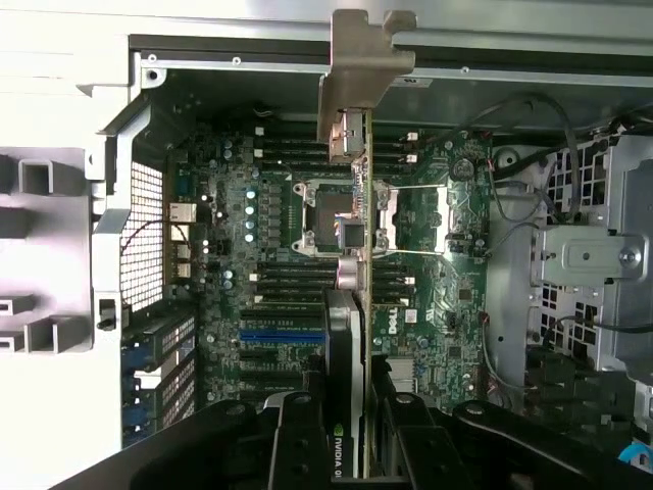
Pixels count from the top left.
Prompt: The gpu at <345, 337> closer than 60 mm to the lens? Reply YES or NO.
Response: NO

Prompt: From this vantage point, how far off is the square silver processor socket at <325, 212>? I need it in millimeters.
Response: 390 mm

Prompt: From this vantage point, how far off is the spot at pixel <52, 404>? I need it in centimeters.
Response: 41 cm

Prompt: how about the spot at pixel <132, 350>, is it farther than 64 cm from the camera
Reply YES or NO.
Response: NO

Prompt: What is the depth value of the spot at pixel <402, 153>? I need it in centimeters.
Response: 39 cm

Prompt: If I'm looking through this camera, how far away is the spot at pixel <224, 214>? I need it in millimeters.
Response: 386 mm

